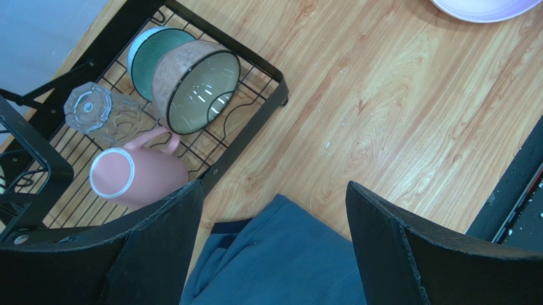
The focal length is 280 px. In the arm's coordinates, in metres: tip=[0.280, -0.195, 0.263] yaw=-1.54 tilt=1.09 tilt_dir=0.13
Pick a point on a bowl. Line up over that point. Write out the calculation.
Bowl: at (161, 38)
Where the gripper would land: (309, 204)
Error right in the image ≈ -0.181 m
Error up in the image ≈ 0.210 m
Image right, in the arm's axes = (cos(yaw), sin(yaw)) = (cos(-1.54), sin(-1.54)) = (0.031, -1.000)
Image up, in the arm's axes = (-sin(yaw), cos(yaw)) = (1.000, 0.031)
Move = error right · image right + error up · image up = -0.181 · (0.031, -1.000) + 0.210 · (1.000, 0.031) = (0.204, 0.188) m
Target = tip + move = (0.280, -0.195) + (0.204, 0.188) = (0.484, -0.007) m
Length of the move = √(0.204² + 0.188²) = 0.277 m
Already lined up (within 0.02 m)? 0.277 ≥ 0.02, so no
